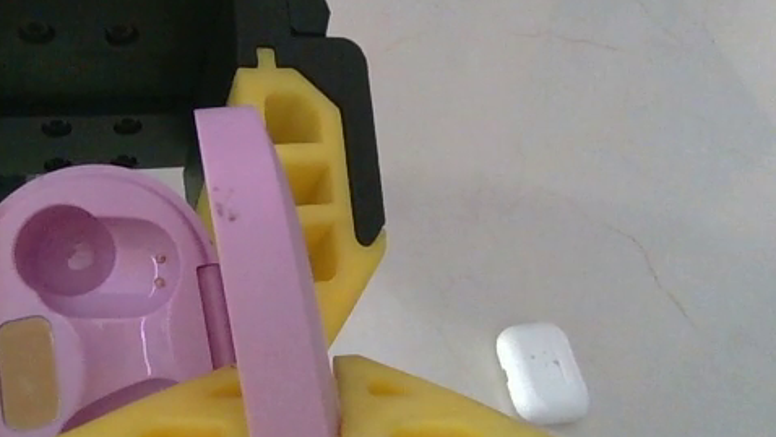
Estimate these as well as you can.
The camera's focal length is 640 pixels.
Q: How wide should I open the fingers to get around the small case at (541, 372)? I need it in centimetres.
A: 4.4 centimetres
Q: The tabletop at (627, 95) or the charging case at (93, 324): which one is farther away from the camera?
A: The tabletop
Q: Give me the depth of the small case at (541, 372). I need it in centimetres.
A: 37.5 centimetres
